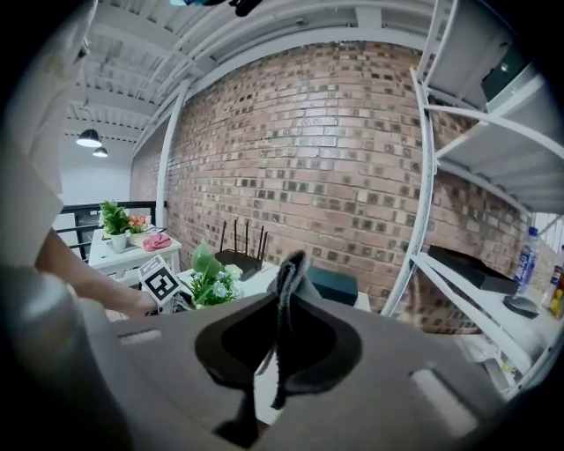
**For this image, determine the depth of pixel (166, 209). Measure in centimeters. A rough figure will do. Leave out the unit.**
141

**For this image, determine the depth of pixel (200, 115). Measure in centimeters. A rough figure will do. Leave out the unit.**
99

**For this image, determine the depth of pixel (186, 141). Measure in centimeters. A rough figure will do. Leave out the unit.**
110

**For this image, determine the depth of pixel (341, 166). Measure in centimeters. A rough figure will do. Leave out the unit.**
56

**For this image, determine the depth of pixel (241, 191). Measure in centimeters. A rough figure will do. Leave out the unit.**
82

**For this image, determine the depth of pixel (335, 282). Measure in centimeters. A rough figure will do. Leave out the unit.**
52

